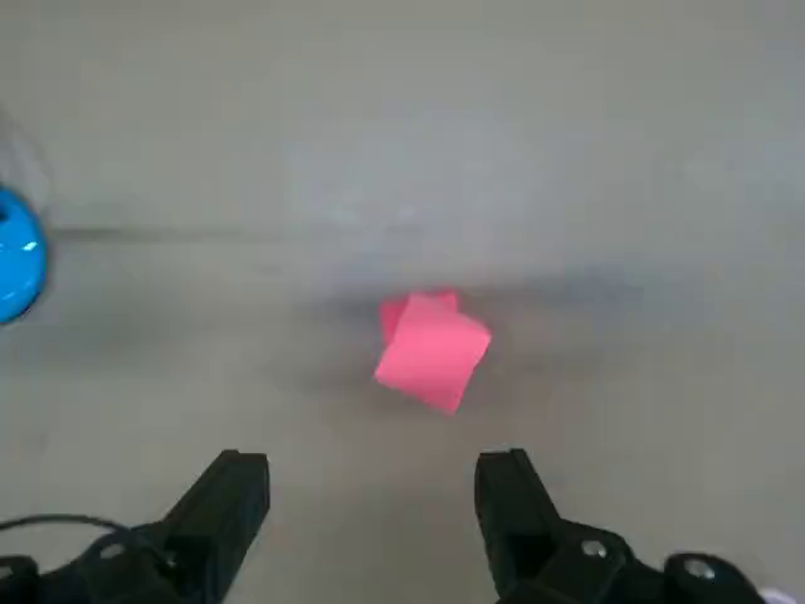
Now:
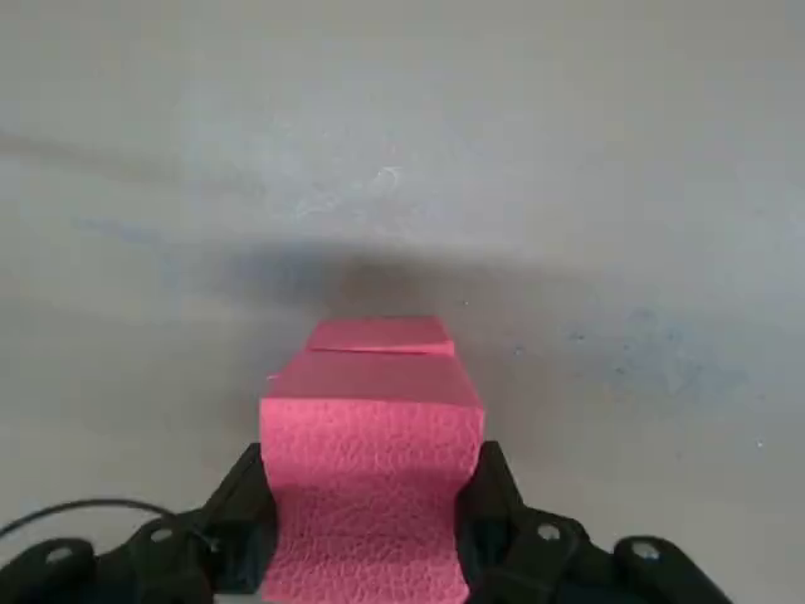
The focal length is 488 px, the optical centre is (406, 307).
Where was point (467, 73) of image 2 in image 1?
[442, 145]
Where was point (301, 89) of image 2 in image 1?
[355, 173]
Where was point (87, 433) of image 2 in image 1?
[269, 381]
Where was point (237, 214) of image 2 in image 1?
[332, 246]
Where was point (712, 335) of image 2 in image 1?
[619, 264]
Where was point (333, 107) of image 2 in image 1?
[374, 178]
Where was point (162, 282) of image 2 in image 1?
[298, 290]
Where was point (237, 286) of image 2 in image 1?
[338, 285]
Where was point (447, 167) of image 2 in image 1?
[441, 198]
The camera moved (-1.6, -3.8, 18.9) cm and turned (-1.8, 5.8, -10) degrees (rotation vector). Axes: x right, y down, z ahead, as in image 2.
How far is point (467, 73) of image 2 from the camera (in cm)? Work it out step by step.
Same point in image 1: (442, 145)
Lens distortion: small
With the camera's turn undone = (442, 145) rotated by (1.8, -5.8, 10) degrees = (422, 133)
Parallax in y = 133 - 73 = 60 px
Pixels from centre = 133 - 307 = -174 px
Depth = (focal length * move down - pixels from centre * move ahead) / parallax = (488 * (-3.8) - (-174) * 18.9) / 60 = (-1854.4 - (-3288.6)) / 60 = 1434.2 / 60 = 23.9 cm
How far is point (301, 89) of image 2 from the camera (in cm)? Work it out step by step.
Same point in image 1: (355, 173)
Lens distortion: small
With the camera's turn undone = (355, 173) rotated by (1.8, -5.8, 10) degrees = (330, 143)
Parallax in y = 143 - 89 = 54 px
Pixels from centre = 143 - 307 = -164 px
Depth = (focal length * move down - pixels from centre * move ahead) / parallax = (488 * (-3.8) - (-164) * 18.9) / 54 = (-1854.4 - (-3099.6)) / 54 = 1245.2 / 54 = 23.1 cm
